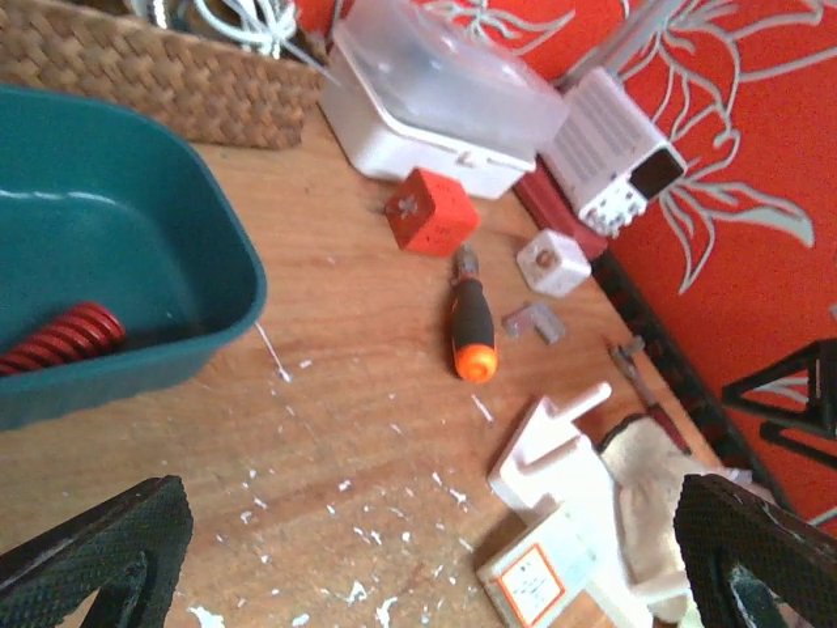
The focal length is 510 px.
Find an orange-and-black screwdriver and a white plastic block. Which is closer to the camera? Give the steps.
Orange-and-black screwdriver: pixel (472, 326), depth ≈ 42.7 cm
White plastic block: pixel (553, 264), depth ≈ 57.8 cm
Compare the depths: 42.7 < 57.8
Closer: orange-and-black screwdriver
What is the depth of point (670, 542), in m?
0.381
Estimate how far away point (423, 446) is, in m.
0.362
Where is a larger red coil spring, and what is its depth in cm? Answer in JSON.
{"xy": [85, 332], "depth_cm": 23.7}
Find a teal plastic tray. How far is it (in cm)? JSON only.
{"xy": [118, 219], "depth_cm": 31.4}
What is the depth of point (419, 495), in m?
0.335
